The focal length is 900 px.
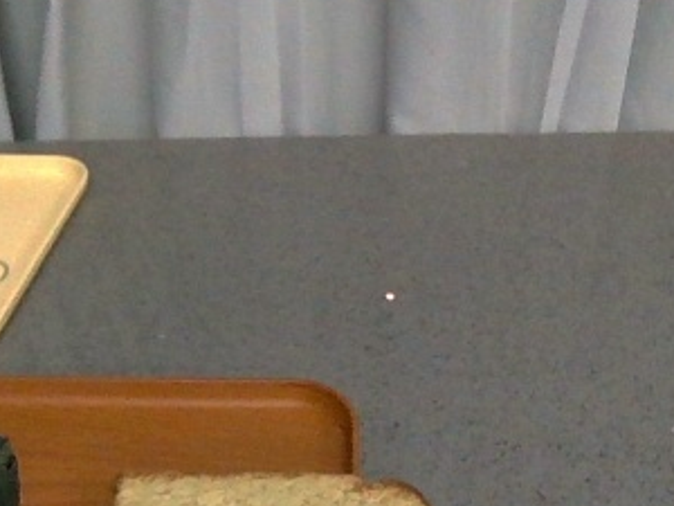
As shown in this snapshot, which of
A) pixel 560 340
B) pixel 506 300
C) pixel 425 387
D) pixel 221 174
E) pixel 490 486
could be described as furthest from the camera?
pixel 221 174

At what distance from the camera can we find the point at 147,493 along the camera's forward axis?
37.9 cm

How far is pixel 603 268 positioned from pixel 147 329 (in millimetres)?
279

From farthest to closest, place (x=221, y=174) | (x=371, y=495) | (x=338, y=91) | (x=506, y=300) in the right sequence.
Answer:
(x=338, y=91) → (x=221, y=174) → (x=506, y=300) → (x=371, y=495)

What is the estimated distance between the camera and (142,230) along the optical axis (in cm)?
59.8

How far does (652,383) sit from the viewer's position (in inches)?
18.50

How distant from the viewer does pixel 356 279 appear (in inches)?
21.58

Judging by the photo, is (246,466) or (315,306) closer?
(246,466)

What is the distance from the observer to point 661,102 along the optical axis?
27.39 inches

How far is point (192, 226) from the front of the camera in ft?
1.97

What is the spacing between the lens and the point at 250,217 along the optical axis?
0.61 meters

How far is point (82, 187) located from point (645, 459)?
417 mm

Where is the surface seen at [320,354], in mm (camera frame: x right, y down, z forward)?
(-9, 55, 488)

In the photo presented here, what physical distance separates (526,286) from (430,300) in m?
0.06

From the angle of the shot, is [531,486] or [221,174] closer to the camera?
[531,486]

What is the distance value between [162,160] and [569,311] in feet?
1.08

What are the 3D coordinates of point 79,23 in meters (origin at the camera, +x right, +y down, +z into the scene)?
(-0.194, -0.173, 0.670)

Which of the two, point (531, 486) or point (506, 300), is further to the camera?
point (506, 300)

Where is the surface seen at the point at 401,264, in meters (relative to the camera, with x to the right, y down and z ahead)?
(0.040, 0.007, 0.563)

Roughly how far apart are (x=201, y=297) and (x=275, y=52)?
0.755 ft

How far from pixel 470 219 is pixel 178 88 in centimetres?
24.8

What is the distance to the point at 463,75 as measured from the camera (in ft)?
2.22

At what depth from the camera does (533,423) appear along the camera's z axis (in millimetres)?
444
